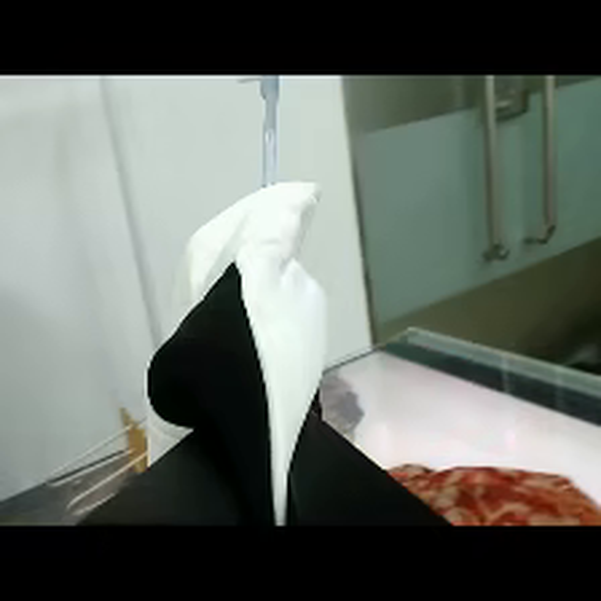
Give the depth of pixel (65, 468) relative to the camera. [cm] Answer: 116.3
